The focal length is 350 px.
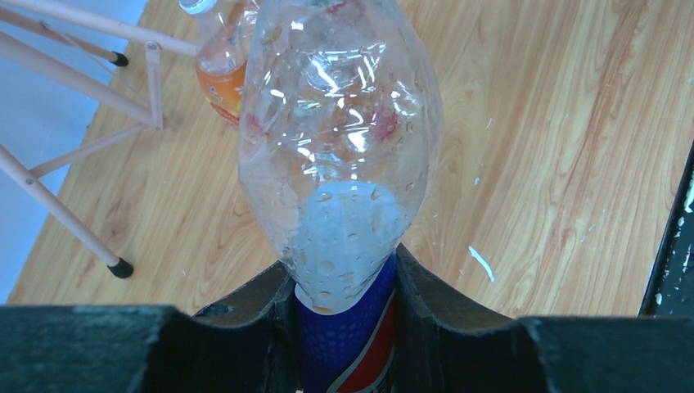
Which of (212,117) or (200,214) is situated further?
(212,117)

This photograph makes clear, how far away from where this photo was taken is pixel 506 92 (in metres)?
0.319

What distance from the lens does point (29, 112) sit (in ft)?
1.627

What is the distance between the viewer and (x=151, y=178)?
0.462 meters

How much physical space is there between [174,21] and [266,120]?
1.839 ft

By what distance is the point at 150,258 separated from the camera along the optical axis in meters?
0.430

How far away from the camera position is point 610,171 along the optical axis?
276 millimetres

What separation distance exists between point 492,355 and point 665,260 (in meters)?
0.306

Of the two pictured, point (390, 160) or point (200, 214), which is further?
point (200, 214)

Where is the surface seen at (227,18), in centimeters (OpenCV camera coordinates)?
(-8.3, -12.0, 23.2)

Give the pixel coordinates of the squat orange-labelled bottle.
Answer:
[221,74]

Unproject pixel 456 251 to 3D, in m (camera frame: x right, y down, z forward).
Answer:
(0.089, 0.045, 0.305)

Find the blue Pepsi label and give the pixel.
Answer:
(340, 348)

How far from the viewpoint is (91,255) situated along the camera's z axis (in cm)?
47.1

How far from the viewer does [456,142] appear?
326 millimetres

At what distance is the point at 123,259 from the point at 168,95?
0.226 meters

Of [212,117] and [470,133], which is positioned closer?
[470,133]

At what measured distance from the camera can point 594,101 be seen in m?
0.291

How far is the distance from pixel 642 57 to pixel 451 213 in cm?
19.9
